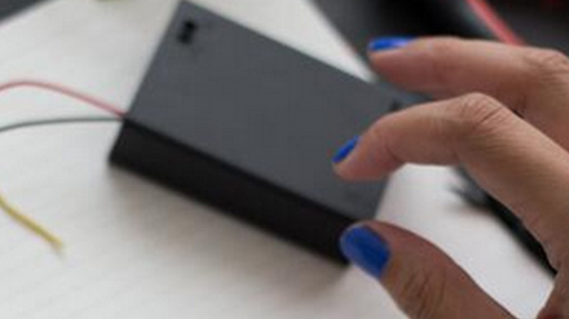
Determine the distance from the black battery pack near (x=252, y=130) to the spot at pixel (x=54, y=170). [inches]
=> Approx. 1.9 inches.
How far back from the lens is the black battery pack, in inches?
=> Approx. 16.6 inches.
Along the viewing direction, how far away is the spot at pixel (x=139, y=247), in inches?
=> Approx. 16.3 inches.
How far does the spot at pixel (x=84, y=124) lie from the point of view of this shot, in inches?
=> Approx. 16.9 inches.
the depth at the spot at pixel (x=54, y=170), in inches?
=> Approx. 16.6 inches.
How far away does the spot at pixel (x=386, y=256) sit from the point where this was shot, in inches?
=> Approx. 15.9 inches.
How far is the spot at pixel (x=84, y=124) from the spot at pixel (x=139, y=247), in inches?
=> Approx. 1.4 inches.
